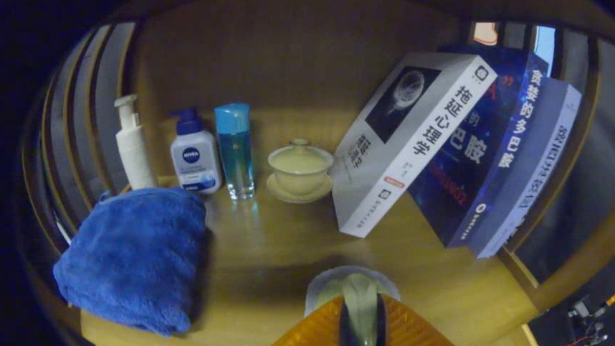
Which has the larger depth value, the countertop seen at (274, 256) or the point at (231, 96)? The farther one is the point at (231, 96).
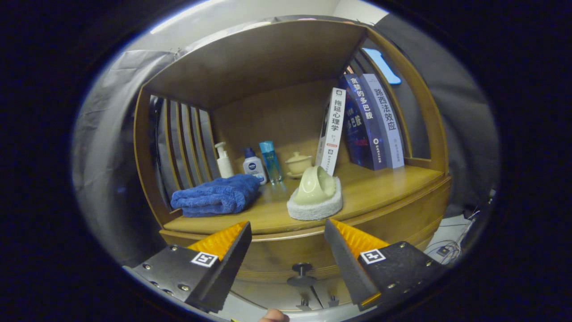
Which has the larger depth value, the counter seen at (380, 189) or the folded blue towel seen at (216, 197)? The farther one is the folded blue towel.
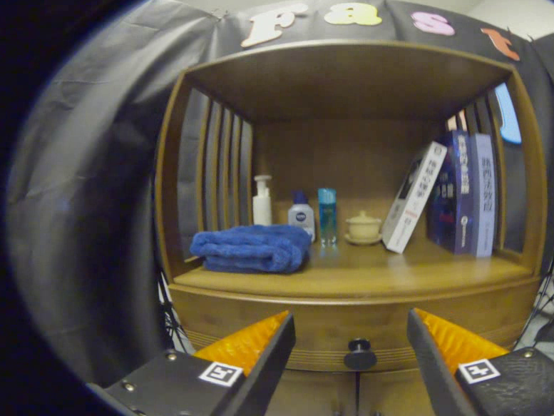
Which has the larger depth value, the point at (229, 124) or the drawer seen at (355, 330)? The farther one is the point at (229, 124).
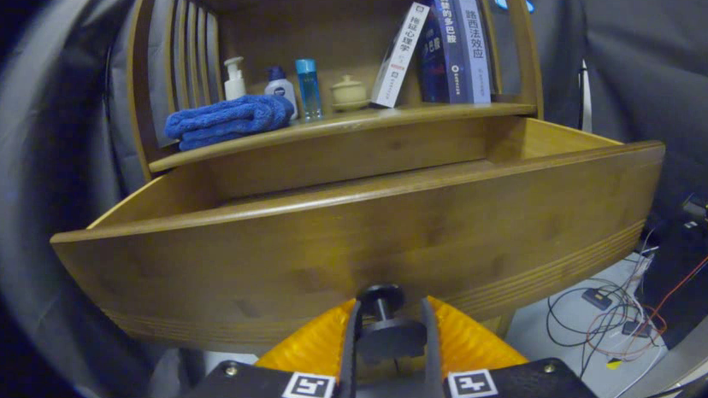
Which has the larger depth value, the point at (413, 162) or the dark knob seen at (381, 301)? The farther one is the point at (413, 162).
